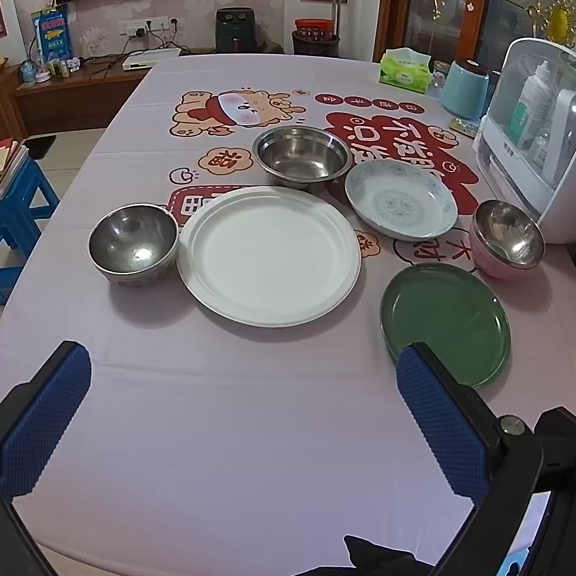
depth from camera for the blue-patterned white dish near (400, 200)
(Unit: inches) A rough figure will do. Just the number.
21
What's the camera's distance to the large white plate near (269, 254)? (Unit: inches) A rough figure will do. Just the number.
18
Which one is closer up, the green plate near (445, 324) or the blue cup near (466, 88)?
green plate
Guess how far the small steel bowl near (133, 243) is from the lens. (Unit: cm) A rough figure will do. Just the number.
44
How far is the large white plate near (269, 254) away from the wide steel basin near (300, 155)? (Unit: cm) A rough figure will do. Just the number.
21
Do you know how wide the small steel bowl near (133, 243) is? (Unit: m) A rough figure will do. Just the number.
0.11
